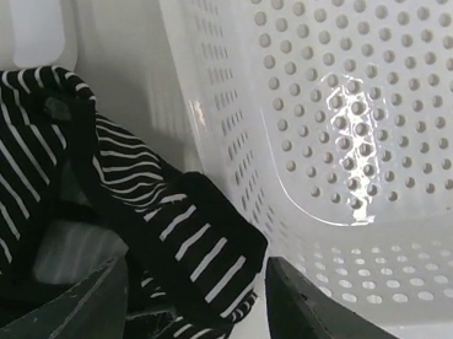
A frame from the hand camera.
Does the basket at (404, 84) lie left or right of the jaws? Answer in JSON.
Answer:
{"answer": "right"}
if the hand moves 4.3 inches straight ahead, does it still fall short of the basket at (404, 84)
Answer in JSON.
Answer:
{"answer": true}
